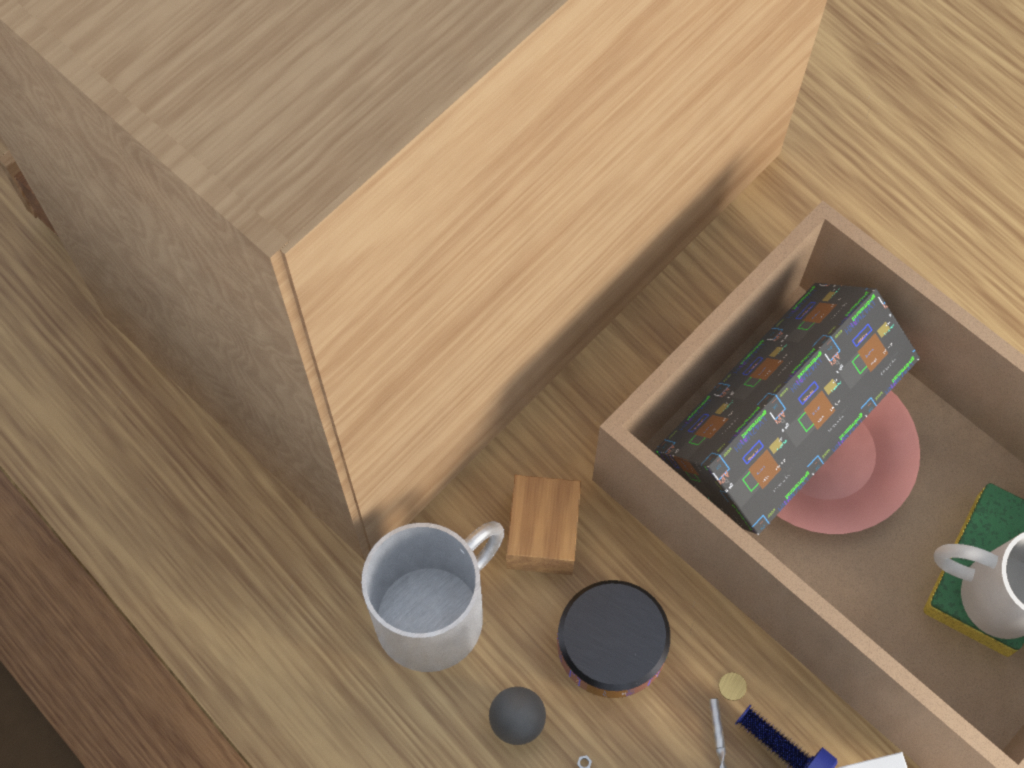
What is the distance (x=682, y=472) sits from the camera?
46.11 inches

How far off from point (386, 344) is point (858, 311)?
41.6cm

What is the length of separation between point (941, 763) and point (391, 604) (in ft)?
1.40

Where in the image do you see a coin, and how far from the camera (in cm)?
(732,686), 117.6 cm

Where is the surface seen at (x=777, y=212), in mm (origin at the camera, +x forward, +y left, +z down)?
(1337, -230, -149)

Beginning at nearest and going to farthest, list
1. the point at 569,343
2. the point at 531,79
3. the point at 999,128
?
1. the point at 531,79
2. the point at 569,343
3. the point at 999,128

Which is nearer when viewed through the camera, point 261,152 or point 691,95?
point 261,152

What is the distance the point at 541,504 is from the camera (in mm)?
1191

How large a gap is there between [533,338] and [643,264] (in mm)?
150

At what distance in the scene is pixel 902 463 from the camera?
4.038 ft

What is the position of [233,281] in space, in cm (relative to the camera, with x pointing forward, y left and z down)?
(83.4, 15.1, -5.5)

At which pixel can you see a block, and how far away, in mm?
[543, 525], 1184 mm

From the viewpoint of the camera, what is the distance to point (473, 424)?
1183 mm

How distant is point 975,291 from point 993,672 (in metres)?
0.33

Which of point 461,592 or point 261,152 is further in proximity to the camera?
point 461,592

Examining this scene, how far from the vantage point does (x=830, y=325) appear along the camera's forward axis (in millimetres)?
1169

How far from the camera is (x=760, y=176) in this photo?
1351 millimetres

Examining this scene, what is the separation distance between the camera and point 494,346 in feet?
3.58

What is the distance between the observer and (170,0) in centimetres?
79.6
